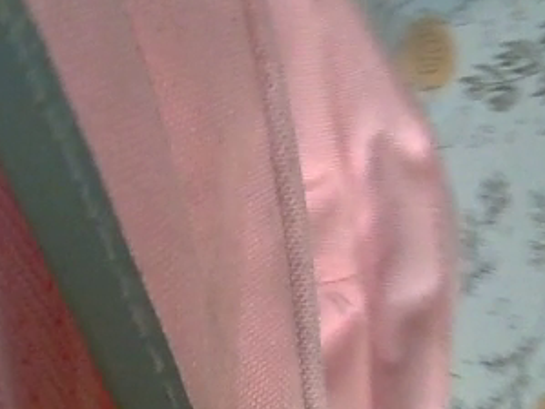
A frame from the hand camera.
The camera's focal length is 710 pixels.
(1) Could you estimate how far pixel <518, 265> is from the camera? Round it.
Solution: It's 31 centimetres away.
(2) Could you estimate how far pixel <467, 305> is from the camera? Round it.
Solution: It's 29 centimetres away.
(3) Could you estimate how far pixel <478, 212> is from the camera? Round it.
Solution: It's 30 centimetres away.
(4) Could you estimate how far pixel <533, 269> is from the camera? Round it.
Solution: It's 31 centimetres away.
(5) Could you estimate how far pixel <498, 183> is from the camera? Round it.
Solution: It's 30 centimetres away.
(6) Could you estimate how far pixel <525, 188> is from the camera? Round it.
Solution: It's 31 centimetres away.
